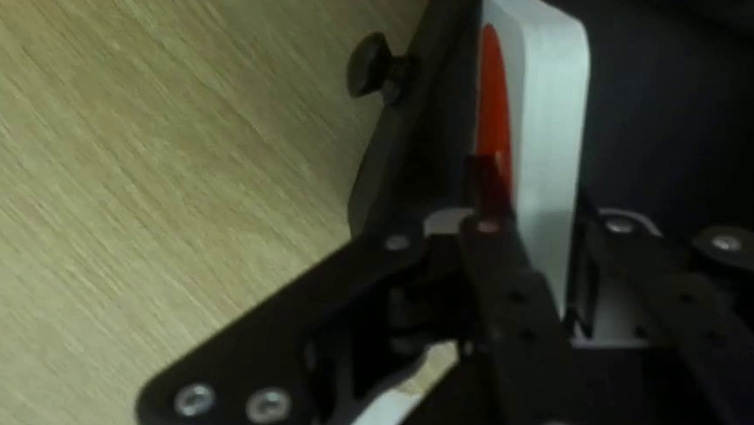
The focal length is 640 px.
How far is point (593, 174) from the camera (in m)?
0.271
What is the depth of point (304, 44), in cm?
24.9
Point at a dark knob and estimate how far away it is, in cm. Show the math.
Pixel: (376, 69)
Endpoints: (373, 92), (383, 35)
Apparent size = √((383 - 373)² + (92 - 35)²) = 58 px
Actual size ≈ 2.2 cm
Distance from the camera = focal length · actual size / apparent size = 640 · 2.2 / 58 = 24.3 cm
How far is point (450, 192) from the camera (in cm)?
26.0
